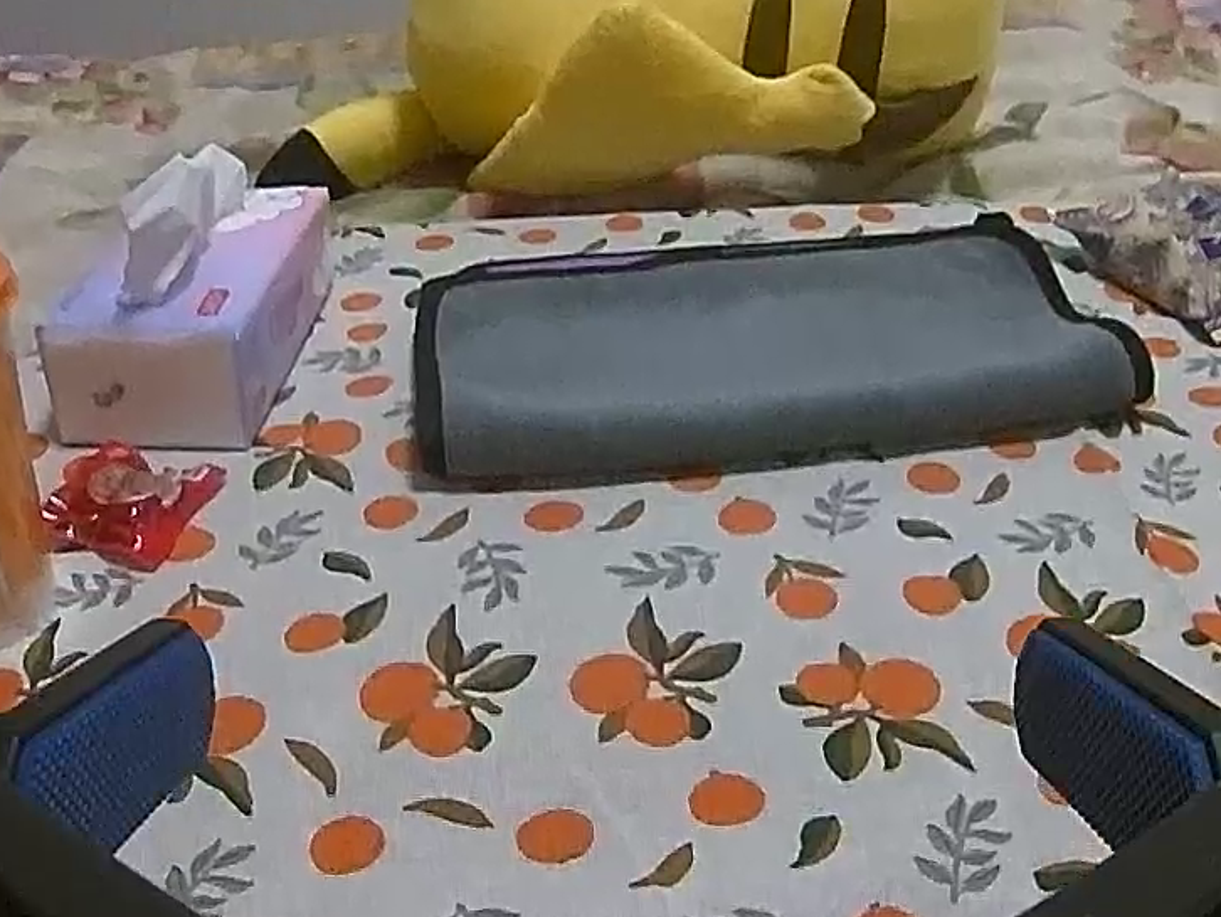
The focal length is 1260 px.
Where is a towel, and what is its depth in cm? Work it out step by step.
Position in the image: (764, 362)
Edge pixels: (412, 389), (1111, 319)
Size in pixels = √((1111 − 412)² + (389 − 319)²) = 702 px
Real size ≈ 30.6 cm
Distance = focal length × real size / size in pixels = 1260 × 30.6 / 702 = 54.9 cm
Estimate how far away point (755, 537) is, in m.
0.443
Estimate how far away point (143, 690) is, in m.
0.122
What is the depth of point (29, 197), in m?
0.783
